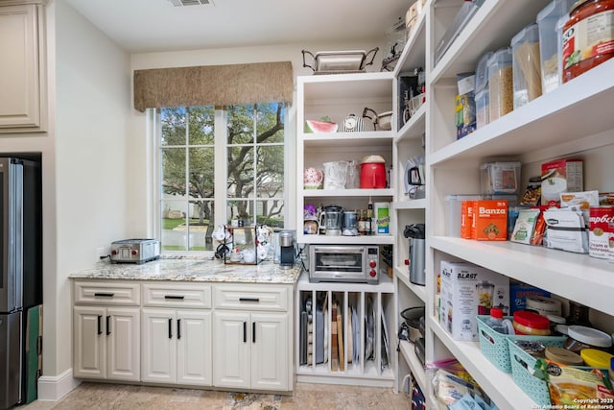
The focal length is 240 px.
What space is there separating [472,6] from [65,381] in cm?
316

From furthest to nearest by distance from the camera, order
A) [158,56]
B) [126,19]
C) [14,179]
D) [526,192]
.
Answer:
[158,56] → [126,19] → [14,179] → [526,192]

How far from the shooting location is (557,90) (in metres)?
0.50

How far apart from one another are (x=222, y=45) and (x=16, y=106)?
5.22 ft

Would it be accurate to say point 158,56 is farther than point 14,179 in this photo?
Yes

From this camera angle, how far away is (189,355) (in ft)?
5.72

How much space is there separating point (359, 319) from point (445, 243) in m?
1.18

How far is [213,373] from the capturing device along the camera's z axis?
1722 millimetres

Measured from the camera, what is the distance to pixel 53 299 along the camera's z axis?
1742 millimetres

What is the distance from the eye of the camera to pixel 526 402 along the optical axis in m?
0.62

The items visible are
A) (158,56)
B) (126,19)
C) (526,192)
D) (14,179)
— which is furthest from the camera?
(158,56)

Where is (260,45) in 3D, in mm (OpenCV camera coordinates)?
(-432, -1479, 2266)

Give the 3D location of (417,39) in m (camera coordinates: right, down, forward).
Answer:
(0.61, -0.91, 1.34)

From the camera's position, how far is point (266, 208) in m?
2.40

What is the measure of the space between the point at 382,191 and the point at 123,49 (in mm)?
2764

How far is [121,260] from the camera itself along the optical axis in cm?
210

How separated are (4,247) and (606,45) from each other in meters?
2.85

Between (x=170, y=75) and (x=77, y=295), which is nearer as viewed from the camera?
(x=77, y=295)

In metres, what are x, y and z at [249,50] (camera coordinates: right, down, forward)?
(-0.53, -1.45, 2.29)

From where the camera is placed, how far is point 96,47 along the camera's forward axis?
2.08 metres

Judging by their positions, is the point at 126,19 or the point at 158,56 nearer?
the point at 126,19

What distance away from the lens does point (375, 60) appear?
86.4 inches

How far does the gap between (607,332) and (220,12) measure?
2.69 metres
